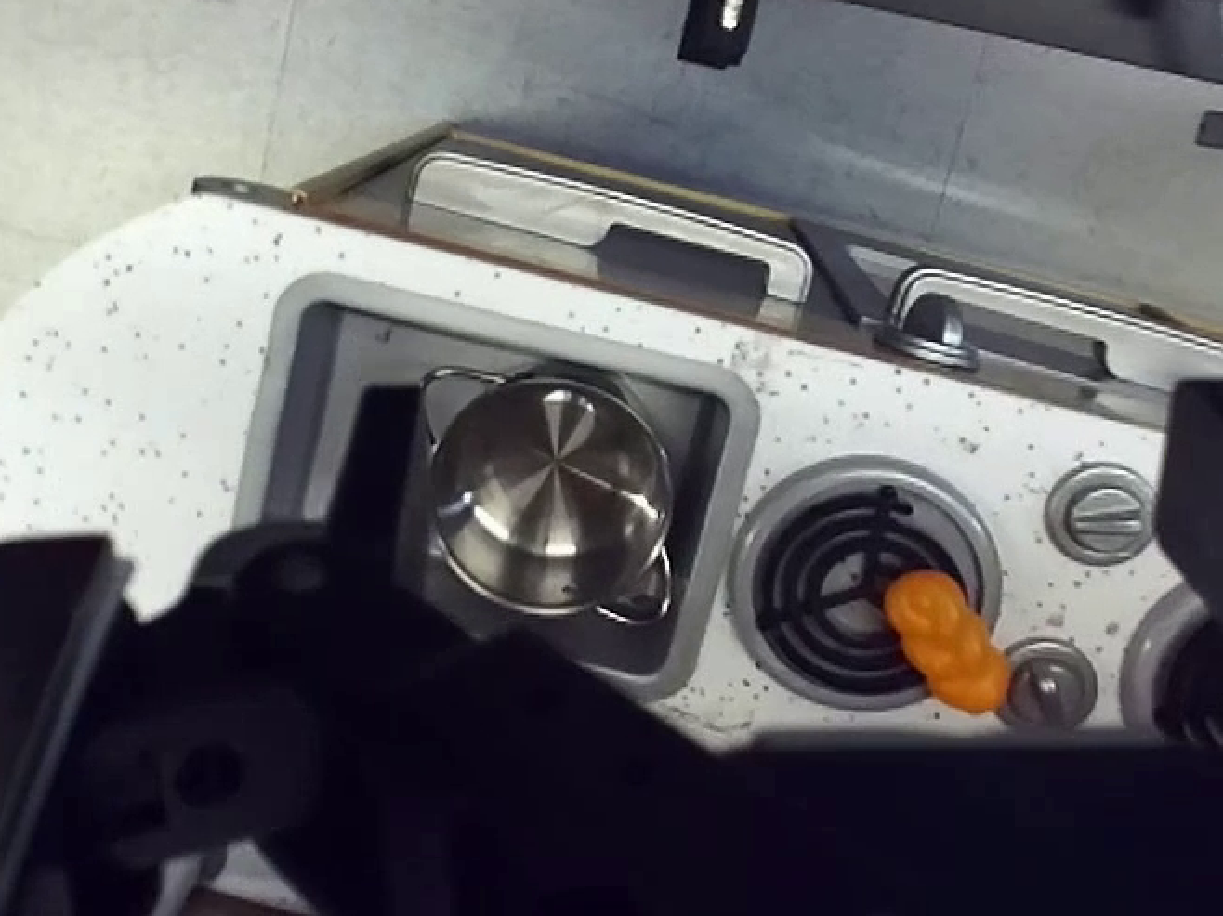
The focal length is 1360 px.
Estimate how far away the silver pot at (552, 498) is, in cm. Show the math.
Actual size ≈ 12.8 cm
Edges: (552, 378), (552, 617)
Size in the image = 617 - 378 = 239 px
Distance = focal length · actual size / size in the image = 1360 · 12.8 / 239 = 72.8 cm
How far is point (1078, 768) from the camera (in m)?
0.094
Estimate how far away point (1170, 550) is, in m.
0.161
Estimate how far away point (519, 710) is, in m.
0.089
